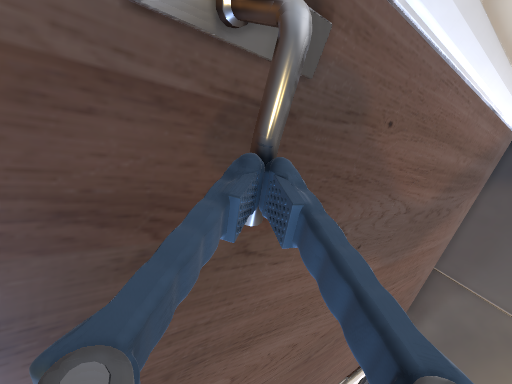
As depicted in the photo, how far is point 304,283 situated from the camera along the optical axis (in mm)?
432

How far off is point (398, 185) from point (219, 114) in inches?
14.48

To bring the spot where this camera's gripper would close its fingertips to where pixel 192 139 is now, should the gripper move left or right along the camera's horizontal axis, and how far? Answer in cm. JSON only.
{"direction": "left", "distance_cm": 4.5}

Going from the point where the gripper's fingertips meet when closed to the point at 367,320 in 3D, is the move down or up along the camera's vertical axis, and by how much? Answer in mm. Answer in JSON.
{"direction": "down", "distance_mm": 44}

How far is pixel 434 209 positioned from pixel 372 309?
2.281 ft

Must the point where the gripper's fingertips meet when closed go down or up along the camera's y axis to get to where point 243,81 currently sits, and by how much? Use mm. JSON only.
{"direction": "up", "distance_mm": 68}

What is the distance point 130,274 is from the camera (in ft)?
0.753

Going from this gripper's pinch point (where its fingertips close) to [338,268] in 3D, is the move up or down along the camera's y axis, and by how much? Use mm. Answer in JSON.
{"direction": "down", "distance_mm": 33}

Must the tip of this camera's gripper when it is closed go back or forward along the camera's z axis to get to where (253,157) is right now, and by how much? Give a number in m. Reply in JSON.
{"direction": "back", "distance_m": 0.018}

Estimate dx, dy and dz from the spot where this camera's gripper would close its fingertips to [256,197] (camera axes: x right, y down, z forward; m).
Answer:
(-0.003, 0.009, -0.009)

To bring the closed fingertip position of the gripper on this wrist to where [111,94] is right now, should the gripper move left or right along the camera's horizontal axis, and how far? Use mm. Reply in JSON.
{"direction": "left", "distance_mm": 78}

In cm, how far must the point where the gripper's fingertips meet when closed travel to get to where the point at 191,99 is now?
6.9

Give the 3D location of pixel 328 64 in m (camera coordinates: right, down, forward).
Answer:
(0.059, -0.104, 0.262)

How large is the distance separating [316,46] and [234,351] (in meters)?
0.347

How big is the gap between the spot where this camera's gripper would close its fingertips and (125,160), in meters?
0.081

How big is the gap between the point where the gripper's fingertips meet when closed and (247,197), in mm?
33

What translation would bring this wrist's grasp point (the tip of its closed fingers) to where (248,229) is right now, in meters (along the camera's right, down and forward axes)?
(-0.010, 0.041, 0.119)

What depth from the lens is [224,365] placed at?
392mm

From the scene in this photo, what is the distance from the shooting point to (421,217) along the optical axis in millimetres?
657

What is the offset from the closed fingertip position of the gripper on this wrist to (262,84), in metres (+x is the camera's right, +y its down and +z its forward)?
(0.002, -0.070, 0.050)
